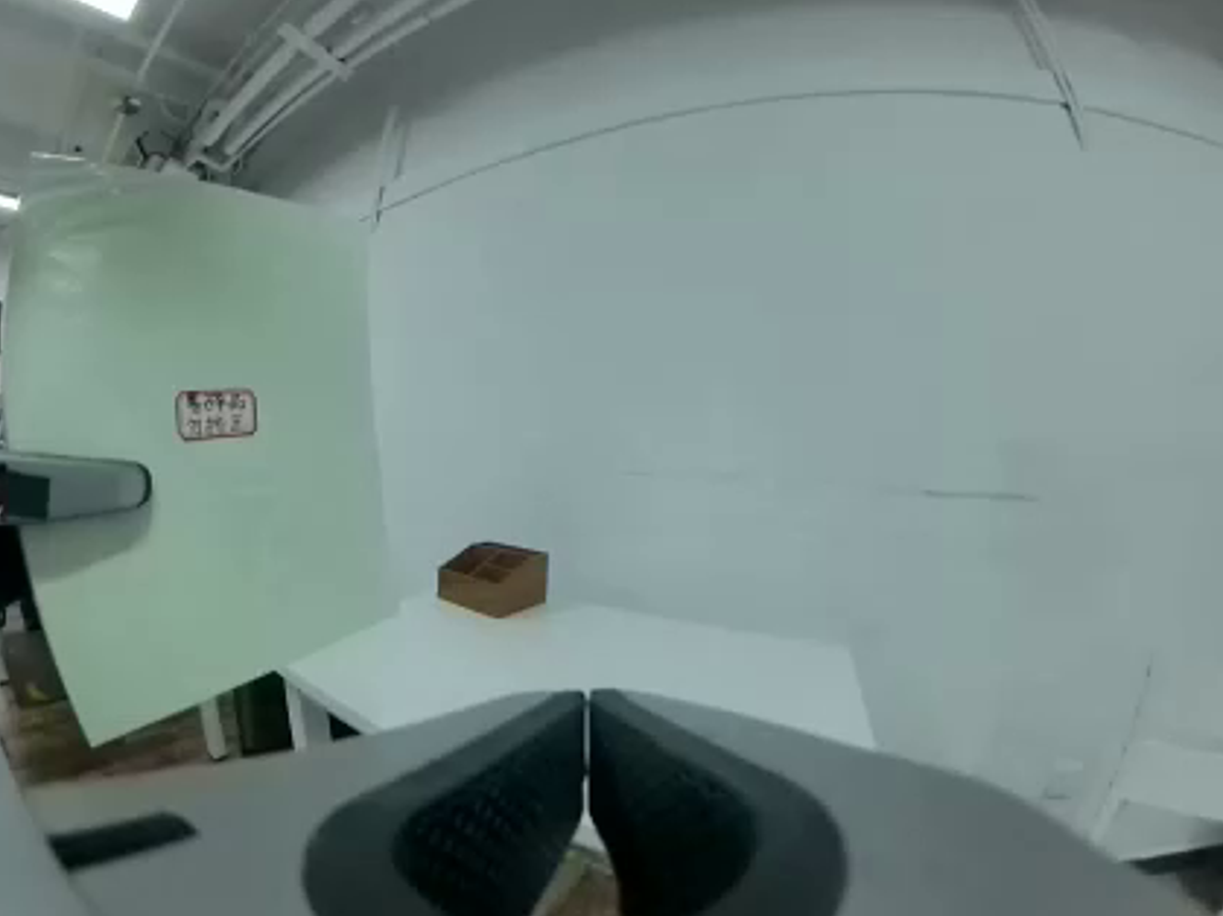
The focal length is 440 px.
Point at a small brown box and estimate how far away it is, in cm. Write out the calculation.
Position in the image: (491, 581)
Edge pixels: (439, 580), (547, 580)
Span in pixels = 547 - 439 = 108 px
Physical span ≈ 24.0 cm
Depth = focal length * physical span / span in pixels = 440 * 24.0 / 108 = 97.8 cm
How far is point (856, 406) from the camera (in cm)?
90.9
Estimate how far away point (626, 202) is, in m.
1.163
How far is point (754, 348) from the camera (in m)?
1.013
